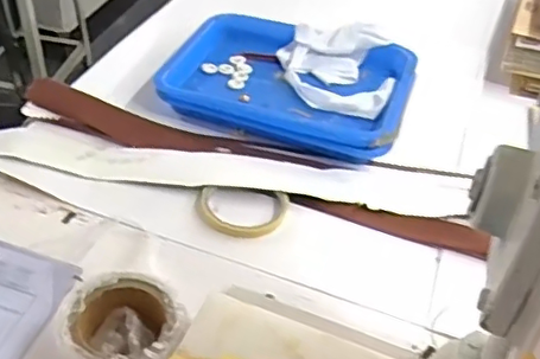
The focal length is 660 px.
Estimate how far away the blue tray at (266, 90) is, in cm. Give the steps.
Edges: (163, 64), (405, 110)
True size ≈ 30.5 cm
Size in the image = √((405 − 163)² + (110 − 64)²) = 246 px
Depth = focal length × true size ÷ size in the image = 660 × 30.5 ÷ 246 = 81.8 cm
